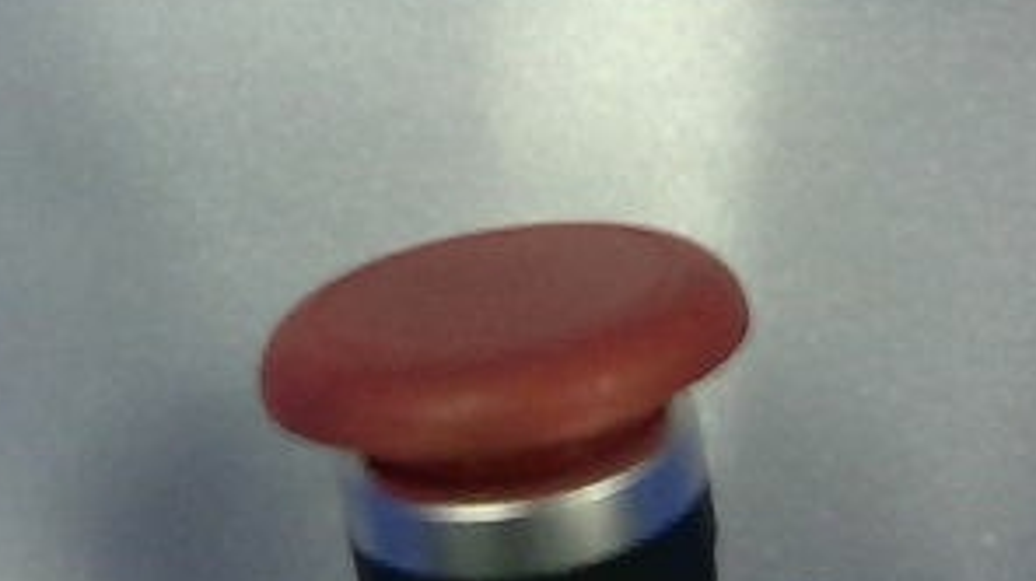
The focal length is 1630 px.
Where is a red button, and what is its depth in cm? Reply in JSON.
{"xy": [505, 362], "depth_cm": 13.6}
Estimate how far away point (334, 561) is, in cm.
16.6
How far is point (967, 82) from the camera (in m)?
0.16
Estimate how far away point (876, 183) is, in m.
0.16
